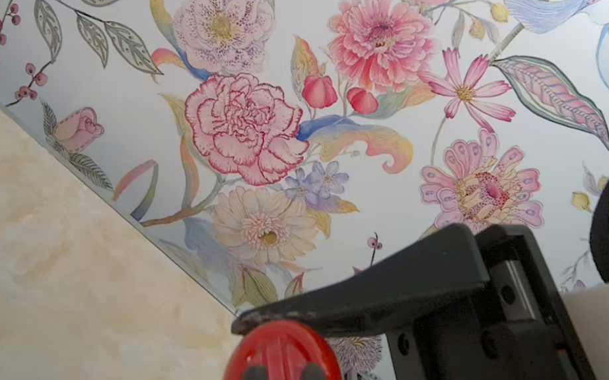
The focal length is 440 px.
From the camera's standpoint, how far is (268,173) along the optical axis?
22.54 inches

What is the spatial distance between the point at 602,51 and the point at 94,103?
2.002ft

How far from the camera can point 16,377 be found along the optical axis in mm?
324

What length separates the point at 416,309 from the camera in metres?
0.153

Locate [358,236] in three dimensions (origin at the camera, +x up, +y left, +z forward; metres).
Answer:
(-0.053, -0.068, 0.590)

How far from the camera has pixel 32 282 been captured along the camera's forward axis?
38.1cm

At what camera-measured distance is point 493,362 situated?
0.487 feet

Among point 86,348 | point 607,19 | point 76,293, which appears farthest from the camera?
point 607,19

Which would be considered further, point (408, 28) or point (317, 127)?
point (317, 127)

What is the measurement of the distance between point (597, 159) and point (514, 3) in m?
0.200

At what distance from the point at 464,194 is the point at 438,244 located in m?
0.441

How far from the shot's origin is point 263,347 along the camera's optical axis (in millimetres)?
121

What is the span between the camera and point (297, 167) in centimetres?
56.7

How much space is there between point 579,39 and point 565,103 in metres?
0.068

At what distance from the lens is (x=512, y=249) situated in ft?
0.533

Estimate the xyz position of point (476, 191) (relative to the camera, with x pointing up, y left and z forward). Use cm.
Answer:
(0.1, -20.9, 55.9)

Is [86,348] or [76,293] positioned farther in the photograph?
[76,293]

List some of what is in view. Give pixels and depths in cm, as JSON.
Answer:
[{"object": "red shaver", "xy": [279, 343], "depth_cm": 12.0}]
